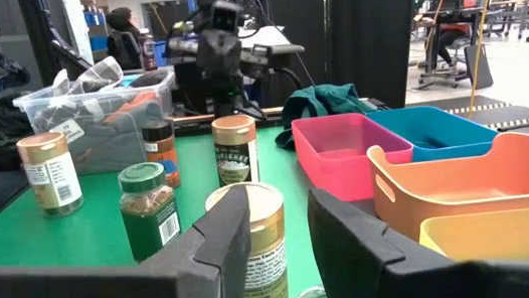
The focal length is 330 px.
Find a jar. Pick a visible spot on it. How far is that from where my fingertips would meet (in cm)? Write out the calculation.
Where the fingertips would meet: pixel (280, 200), depth ≈ 10.9 cm
Jar: pixel (147, 202), depth ≈ 31.4 cm
Ahead = object depth − fingertip depth = 31.4 − 10.9 = 20.5 cm
Right of the fingertips ≈ -10.7 cm
Down from the fingertips ≈ 3.8 cm
Straight-line distance = √(ahead² + right² + down²) = √(20.5² + (-10.7)² + 3.8²) = 23.4 cm
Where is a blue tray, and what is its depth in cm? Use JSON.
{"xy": [444, 136], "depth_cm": 54.7}
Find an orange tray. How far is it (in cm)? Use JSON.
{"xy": [504, 180], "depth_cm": 40.9}
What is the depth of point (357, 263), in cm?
7.0
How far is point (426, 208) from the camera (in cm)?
28.1
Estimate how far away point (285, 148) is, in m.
0.632
